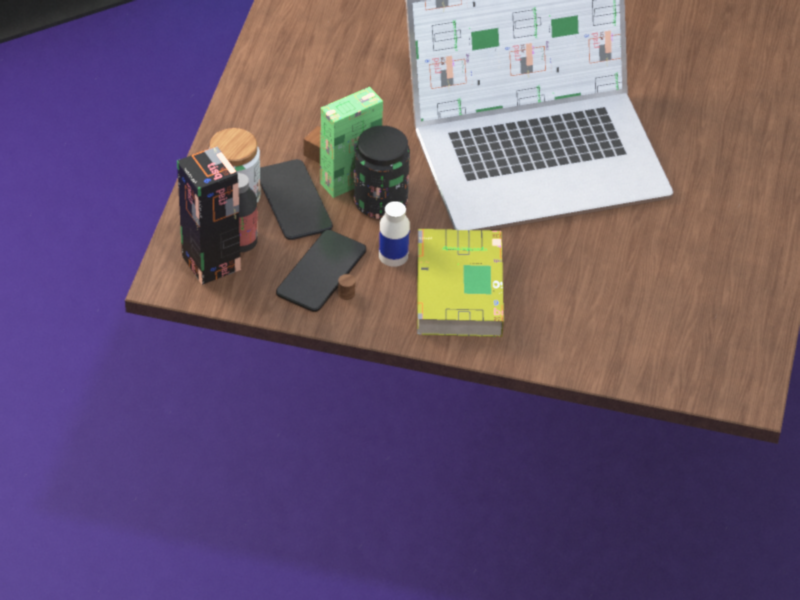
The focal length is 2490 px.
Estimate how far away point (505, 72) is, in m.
3.968
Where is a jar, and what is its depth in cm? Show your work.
Location: (381, 170)
Opposite edges: (380, 218), (383, 125)
Apparent size = √((383 - 380)² + (218 - 125)²) = 93 px
Actual size ≈ 14.5 cm
Depth = focal length · actual size / apparent size = 2490 · 14.5 / 93 = 388.2 cm
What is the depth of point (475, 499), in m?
4.351
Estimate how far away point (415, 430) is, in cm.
445.2
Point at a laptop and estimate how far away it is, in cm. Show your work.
Location: (528, 110)
Opposite edges: (414, 121), (626, 84)
Apparent size = √((626 - 414)² + (121 - 84)²) = 215 px
Actual size ≈ 35.4 cm
Depth = focal length · actual size / apparent size = 2490 · 35.4 / 215 = 410.0 cm
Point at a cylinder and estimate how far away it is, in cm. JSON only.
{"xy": [346, 287], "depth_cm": 371.1}
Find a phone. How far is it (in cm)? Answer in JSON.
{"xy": [321, 270], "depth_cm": 375.9}
